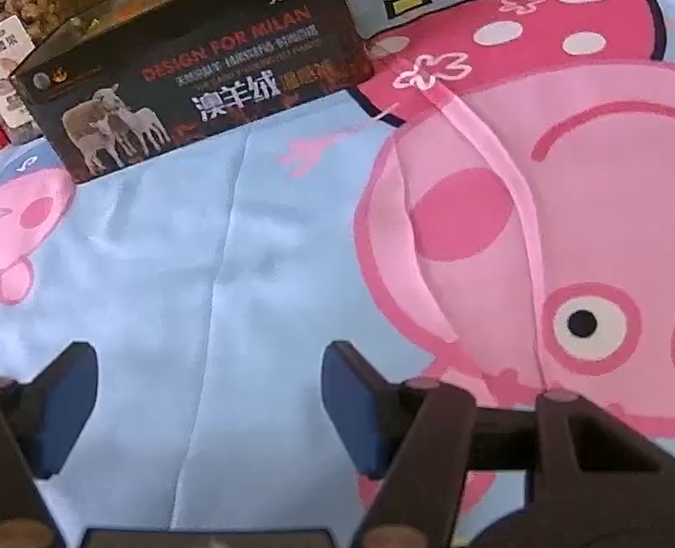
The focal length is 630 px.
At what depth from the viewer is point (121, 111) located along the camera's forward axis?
0.34m

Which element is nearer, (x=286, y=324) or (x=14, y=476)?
(x=14, y=476)

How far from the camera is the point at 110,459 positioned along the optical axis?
21.1 cm

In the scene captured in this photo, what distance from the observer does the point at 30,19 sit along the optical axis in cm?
42.5

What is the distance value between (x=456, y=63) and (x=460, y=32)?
0.04 metres

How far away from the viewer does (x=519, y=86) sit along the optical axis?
0.926ft

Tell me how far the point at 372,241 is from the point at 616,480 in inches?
7.10

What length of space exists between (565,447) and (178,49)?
0.997 ft

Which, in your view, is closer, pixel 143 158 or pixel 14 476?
pixel 14 476

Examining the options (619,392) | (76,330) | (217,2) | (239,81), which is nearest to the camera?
(619,392)

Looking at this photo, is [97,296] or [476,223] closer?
[476,223]

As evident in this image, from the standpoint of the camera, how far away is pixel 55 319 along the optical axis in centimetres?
27.9

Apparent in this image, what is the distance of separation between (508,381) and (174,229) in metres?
0.18

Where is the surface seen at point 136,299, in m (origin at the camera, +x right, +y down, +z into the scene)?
(-0.088, 0.012, 0.270)

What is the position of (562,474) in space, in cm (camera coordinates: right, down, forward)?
(2.9, 2.5, 7.3)

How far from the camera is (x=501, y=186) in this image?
240mm

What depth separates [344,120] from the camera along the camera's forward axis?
1.034 feet

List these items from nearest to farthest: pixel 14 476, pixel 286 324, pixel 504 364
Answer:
1. pixel 14 476
2. pixel 504 364
3. pixel 286 324

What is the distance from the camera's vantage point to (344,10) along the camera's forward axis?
0.32 m

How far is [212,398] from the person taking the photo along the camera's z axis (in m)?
0.22

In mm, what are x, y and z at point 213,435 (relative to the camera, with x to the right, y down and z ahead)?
(-40, 55, 207)

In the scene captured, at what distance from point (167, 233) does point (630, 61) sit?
0.24 meters

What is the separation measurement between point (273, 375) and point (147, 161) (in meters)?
0.20
